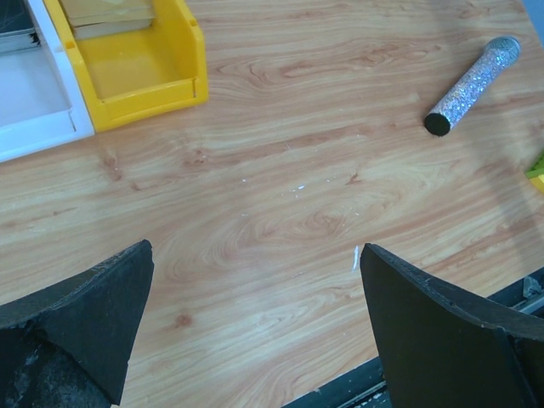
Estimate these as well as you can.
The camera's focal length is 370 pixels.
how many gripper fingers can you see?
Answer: two of them
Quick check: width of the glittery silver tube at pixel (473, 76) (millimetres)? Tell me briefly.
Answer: Best guess: 39 millimetres.
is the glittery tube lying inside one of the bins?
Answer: no, it's lying out on the wood-look surface.
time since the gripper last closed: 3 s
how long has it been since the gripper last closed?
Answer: it's been 3 s since the gripper last closed.
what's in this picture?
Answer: a wood-look surface seen from above, with two open bins in the top left, a sparkly tube in the top right and dark gripper fingers at the bottom.
